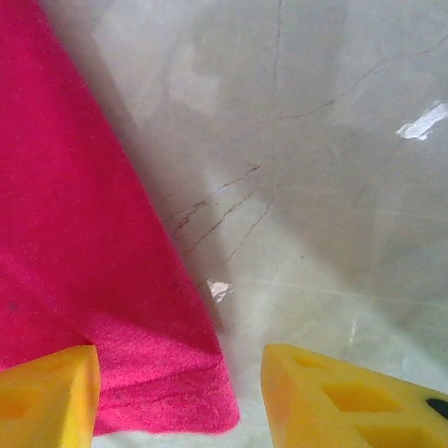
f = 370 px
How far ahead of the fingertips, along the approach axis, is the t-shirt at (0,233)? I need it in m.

0.014 metres

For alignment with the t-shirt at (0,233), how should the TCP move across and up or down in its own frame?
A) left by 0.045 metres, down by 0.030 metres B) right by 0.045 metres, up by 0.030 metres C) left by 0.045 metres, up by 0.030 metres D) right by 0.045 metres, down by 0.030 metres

C)

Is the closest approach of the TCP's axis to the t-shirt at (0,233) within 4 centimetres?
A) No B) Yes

A)

